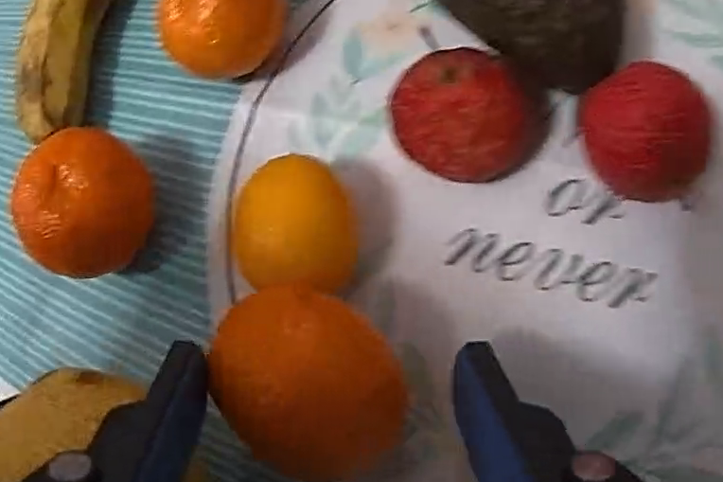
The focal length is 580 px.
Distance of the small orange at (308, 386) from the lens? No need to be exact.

10 centimetres.

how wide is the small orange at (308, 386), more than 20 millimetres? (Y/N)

Y.

